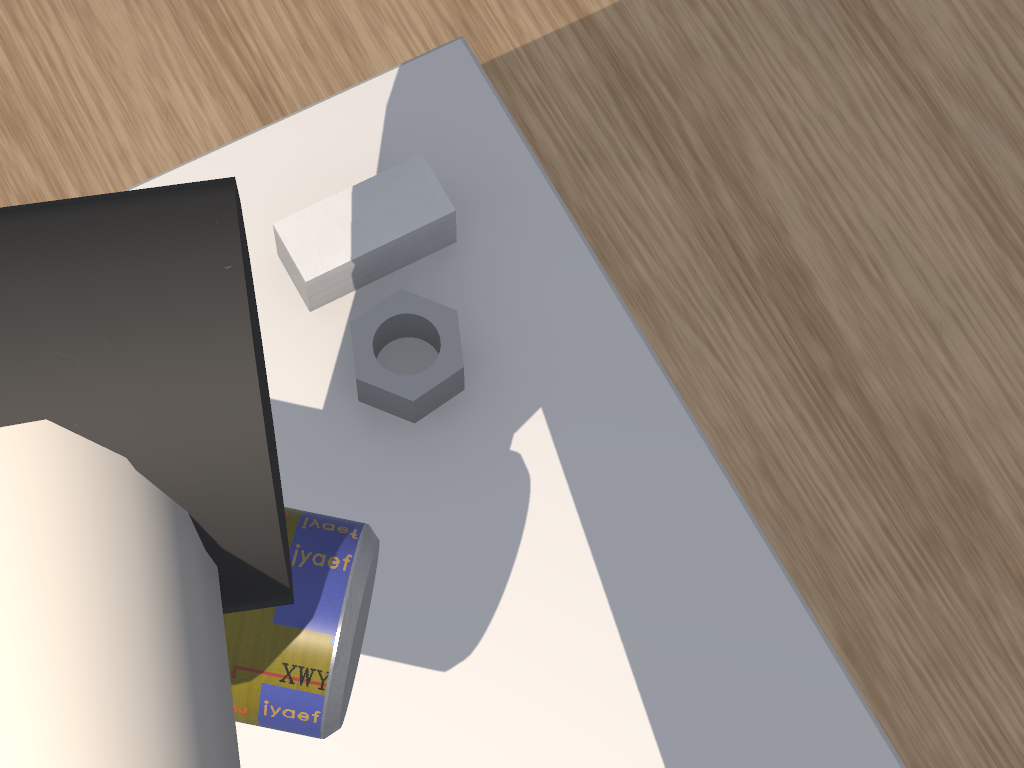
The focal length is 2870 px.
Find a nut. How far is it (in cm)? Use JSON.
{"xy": [404, 323], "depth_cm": 103.3}
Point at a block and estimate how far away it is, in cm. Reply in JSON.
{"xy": [365, 232], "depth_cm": 103.3}
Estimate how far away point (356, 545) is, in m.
0.85
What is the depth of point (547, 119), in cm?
195.0
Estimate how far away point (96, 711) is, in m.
0.51
